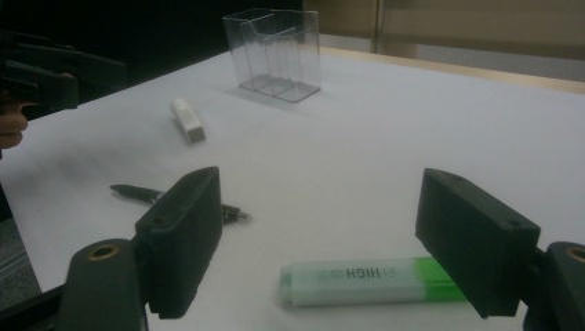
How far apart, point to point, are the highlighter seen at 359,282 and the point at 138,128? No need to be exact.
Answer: Best guess: 34 centimeters.
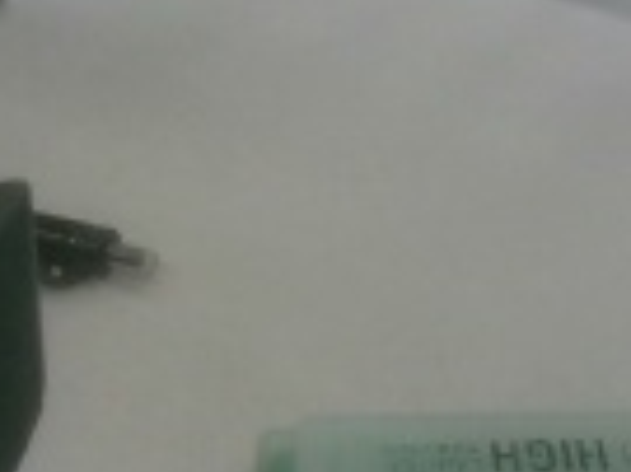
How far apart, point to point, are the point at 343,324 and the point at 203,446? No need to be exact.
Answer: Best guess: 4 centimeters.
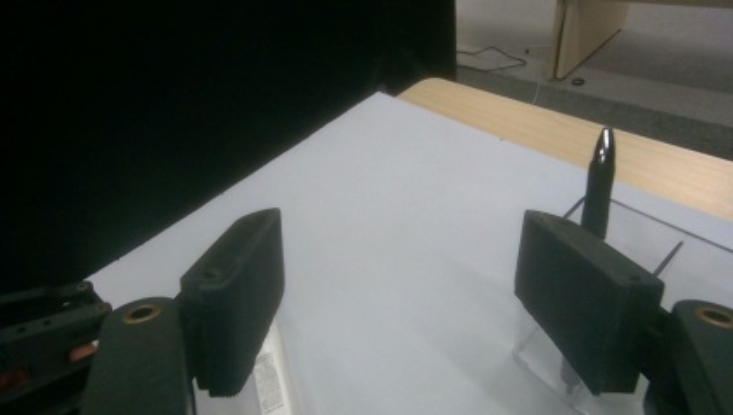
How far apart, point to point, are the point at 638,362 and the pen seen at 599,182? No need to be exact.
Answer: Best guess: 13 centimeters.
